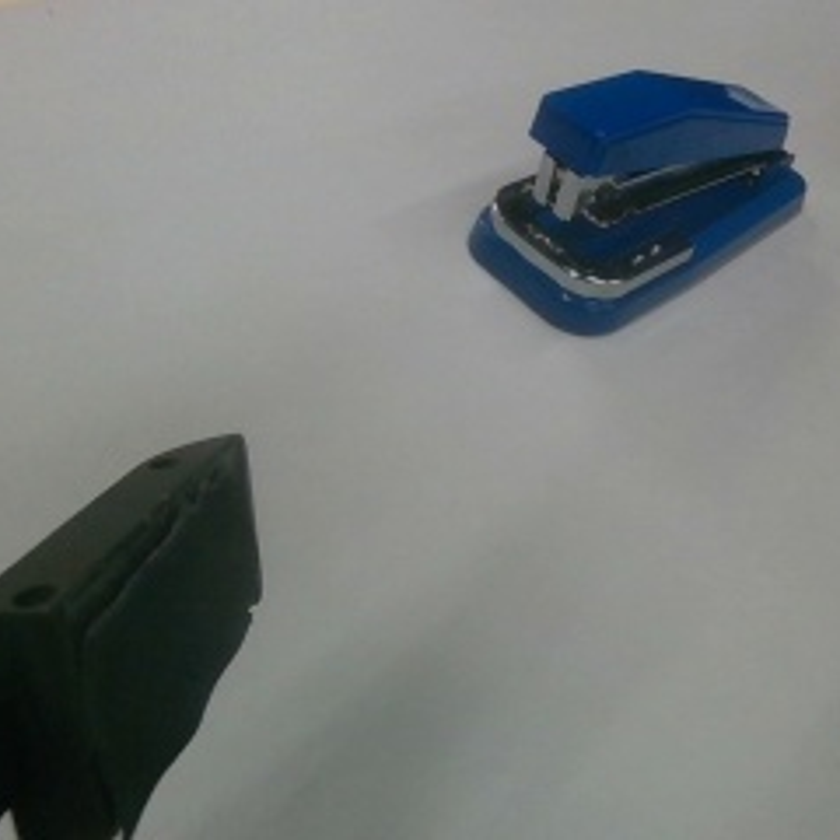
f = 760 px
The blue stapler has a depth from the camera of 236 mm.
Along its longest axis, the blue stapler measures 103 mm.
